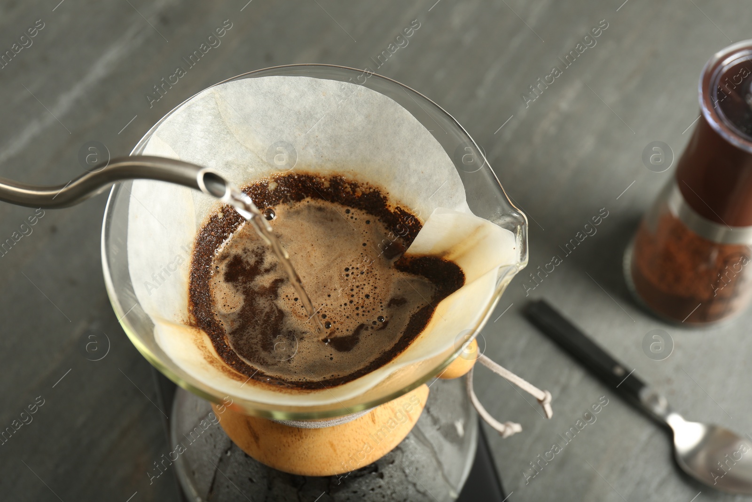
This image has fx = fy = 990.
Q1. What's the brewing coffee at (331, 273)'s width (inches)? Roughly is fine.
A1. Best guess: 4 in.

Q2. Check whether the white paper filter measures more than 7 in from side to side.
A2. No

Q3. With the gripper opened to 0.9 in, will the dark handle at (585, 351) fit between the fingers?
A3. Yes

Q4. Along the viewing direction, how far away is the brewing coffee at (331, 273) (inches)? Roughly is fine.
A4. 14 in, roughly.

